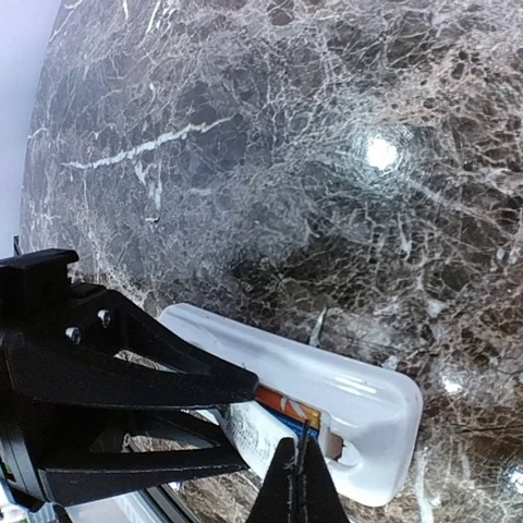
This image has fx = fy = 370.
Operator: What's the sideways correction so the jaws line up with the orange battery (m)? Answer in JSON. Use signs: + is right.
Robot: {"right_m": -0.009}
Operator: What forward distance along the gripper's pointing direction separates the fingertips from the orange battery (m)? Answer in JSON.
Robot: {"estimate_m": 0.030}
